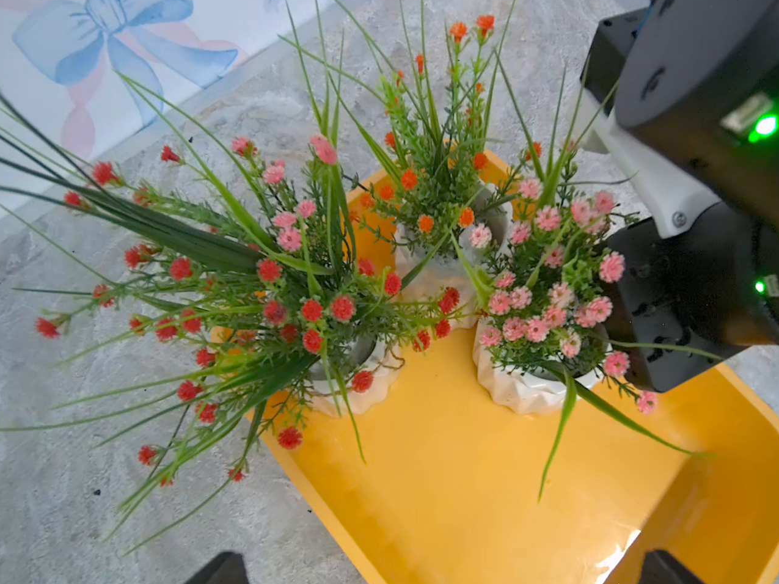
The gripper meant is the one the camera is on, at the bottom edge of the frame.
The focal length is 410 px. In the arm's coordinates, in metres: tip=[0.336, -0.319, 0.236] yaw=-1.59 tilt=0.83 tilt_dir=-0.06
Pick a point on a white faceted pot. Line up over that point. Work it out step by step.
White faceted pot: at (533, 395)
Spot straight below the gripper: (431, 522)
Gap right in the image: about 0.068 m
Gap up in the image: about 0.076 m
Image right, in the arm's axes = (cos(yaw), sin(yaw)) = (cos(-1.59), sin(-1.59)) = (-0.019, -1.000)
Image up, in the arm's axes = (-sin(yaw), cos(yaw)) = (1.000, -0.019)
Move = gap right * image right + gap up * image up = 0.068 * (-0.019, -1.000) + 0.076 * (1.000, -0.019) = (0.075, -0.069) m
Target = tip + move = (0.336, -0.319) + (0.075, -0.069) = (0.411, -0.388) m
Distance to move = sqrt(0.075^2 + (-0.069)^2) = 0.102 m
Lined up already (within 0.02 m)? 0.102 >= 0.02, so no
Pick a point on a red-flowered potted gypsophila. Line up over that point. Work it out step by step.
Red-flowered potted gypsophila: at (259, 291)
Spot straight below the gripper: (431, 522)
Gap right in the image: about -0.081 m
Gap up in the image: about 0.096 m
Image right, in the arm's axes = (cos(yaw), sin(yaw)) = (cos(-1.59), sin(-1.59)) = (-0.019, -1.000)
Image up, in the arm's axes = (-sin(yaw), cos(yaw)) = (1.000, -0.019)
Move = gap right * image right + gap up * image up = -0.081 * (-0.019, -1.000) + 0.096 * (1.000, -0.019) = (0.098, 0.079) m
Target = tip + move = (0.336, -0.319) + (0.098, 0.079) = (0.434, -0.240) m
Distance to move = sqrt(0.098^2 + 0.079^2) = 0.126 m
Lined up already (within 0.02 m)? 0.126 >= 0.02, so no
